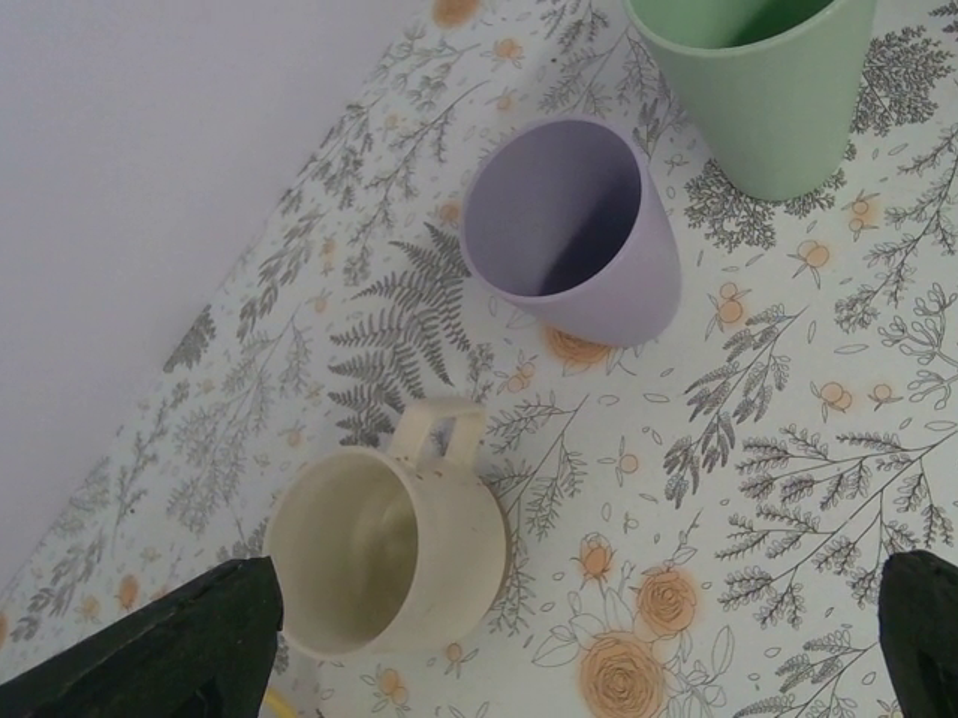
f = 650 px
Q: Reading the picture downward from its upper edge, which comes last, the mint-green tumbler @ (759,59) or the lavender tumbler @ (566,246)?
A: the lavender tumbler
Q: To keep a tool well away from the mint-green tumbler @ (759,59), on which side of the lavender tumbler @ (566,246) should it wait, left or right in the image?
A: left
Q: Pushing the lavender tumbler @ (566,246) in a straight line until it touches the mint-green tumbler @ (759,59): which way does the lavender tumbler @ (566,246) travel in the camera's view, left or right?
A: right
